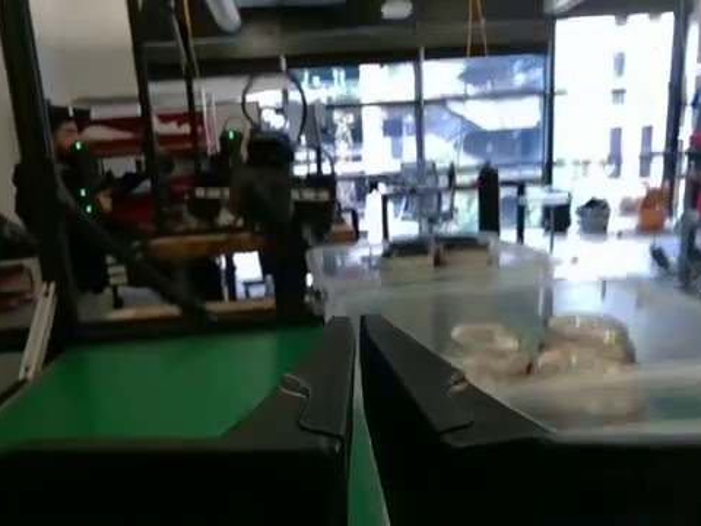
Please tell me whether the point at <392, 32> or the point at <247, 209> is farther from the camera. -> Of the pair the point at <392, 32> and the point at <247, 209>, the one farther out is the point at <392, 32>.
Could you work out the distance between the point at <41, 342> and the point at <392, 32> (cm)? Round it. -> The Euclidean distance from the point at <41, 342> to the point at <392, 32> measures 365 centimeters.
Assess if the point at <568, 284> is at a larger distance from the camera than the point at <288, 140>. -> No
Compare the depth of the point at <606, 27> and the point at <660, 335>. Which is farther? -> Ranking the point at <606, 27> and the point at <660, 335> by depth, the farther comes out as the point at <606, 27>.
